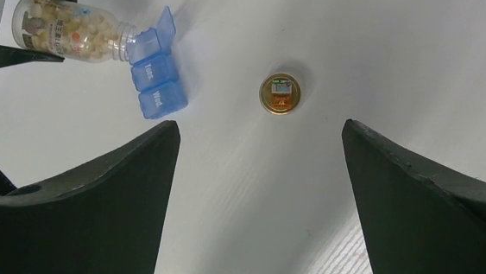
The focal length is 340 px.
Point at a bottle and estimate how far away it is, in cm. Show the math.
Location: (70, 30)
Endpoints: (67, 57), (79, 4)
Size in pixels = √((79 − 67)² + (57 − 4)²) = 54 px
Real size ≈ 4.8 cm
Depth = focal length × real size ÷ size in pixels = 340 × 4.8 ÷ 54 = 30.2 cm
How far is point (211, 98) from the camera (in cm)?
33.3
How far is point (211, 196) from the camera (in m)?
0.324
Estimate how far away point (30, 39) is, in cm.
28.3
